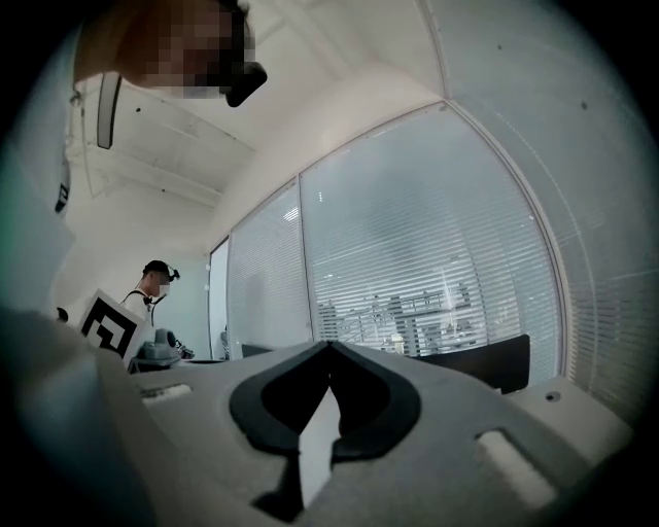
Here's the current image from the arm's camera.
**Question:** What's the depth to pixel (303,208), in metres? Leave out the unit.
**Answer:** 1.05

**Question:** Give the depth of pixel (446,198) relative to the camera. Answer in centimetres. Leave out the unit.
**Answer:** 57

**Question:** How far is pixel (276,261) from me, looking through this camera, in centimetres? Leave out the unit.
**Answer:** 110

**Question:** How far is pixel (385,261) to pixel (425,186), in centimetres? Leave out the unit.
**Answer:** 41

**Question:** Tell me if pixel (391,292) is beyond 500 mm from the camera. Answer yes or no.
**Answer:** Yes

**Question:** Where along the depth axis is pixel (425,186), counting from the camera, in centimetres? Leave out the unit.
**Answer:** 62

